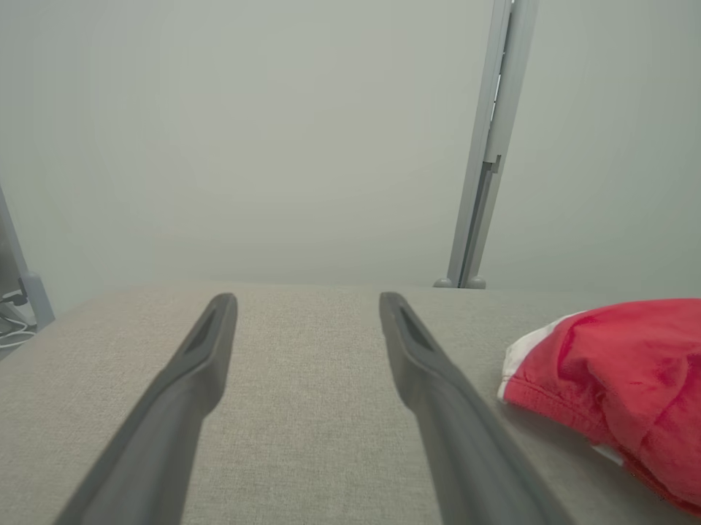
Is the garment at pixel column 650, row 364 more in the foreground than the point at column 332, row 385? yes
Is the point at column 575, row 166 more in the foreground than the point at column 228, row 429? no
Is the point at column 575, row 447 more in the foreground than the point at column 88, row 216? yes
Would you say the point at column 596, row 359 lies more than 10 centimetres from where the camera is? yes
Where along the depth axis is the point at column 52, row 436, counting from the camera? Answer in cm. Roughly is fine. 23 centimetres
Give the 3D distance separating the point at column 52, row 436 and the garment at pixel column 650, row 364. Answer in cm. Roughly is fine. 39 centimetres
